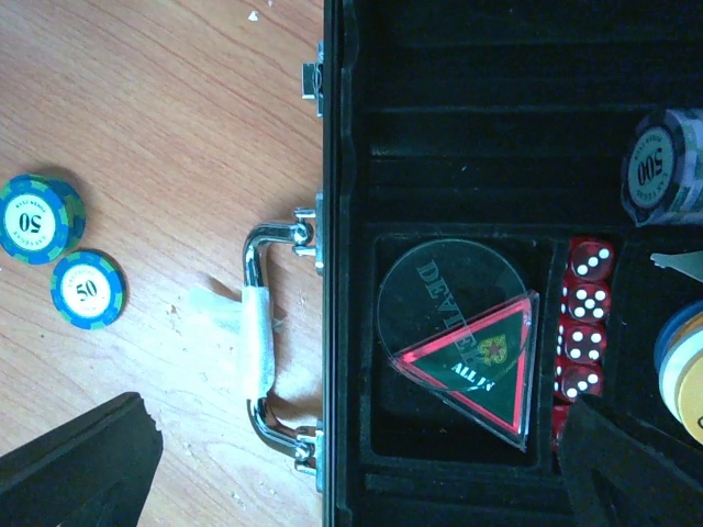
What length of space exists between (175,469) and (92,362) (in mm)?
70

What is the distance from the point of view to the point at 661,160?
0.472 feet

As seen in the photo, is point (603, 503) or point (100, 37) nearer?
point (603, 503)

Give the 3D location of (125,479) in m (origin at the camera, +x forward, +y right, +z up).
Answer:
(0.082, -0.044, -0.042)

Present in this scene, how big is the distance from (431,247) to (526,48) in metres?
0.09

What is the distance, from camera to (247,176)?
197mm

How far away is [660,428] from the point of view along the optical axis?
18.2 cm

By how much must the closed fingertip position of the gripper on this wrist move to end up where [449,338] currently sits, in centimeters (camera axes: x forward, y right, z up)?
(8.3, 3.9, 0.2)

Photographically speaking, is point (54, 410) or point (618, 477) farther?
point (54, 410)

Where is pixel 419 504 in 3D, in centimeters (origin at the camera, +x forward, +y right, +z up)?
(19.8, 3.1, -11.2)

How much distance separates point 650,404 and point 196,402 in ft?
0.68

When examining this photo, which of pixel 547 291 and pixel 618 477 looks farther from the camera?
pixel 547 291

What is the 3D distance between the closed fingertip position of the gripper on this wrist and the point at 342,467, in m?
0.09

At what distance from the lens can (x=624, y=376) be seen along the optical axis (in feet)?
0.59

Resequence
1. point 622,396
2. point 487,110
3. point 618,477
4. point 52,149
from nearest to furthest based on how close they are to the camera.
point 618,477, point 487,110, point 622,396, point 52,149

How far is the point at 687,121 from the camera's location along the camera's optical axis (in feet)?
0.44

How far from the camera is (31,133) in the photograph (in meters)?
0.21

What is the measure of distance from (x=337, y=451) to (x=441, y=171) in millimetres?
120

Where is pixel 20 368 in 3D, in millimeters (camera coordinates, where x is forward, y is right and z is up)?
(225, -176, -56)

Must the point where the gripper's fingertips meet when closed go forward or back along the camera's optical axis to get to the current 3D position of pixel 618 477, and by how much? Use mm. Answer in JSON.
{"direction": "back", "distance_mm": 23}

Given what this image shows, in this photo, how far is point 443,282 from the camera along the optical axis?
0.18m

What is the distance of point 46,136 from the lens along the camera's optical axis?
20.7 centimetres

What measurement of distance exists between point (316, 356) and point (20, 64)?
0.653ft

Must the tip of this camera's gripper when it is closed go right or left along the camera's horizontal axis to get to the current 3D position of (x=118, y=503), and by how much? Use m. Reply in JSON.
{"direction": "left", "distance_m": 0.045}

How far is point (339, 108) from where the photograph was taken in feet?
0.51

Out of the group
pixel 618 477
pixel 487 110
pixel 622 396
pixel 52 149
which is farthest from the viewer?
pixel 52 149

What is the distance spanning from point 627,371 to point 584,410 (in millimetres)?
122
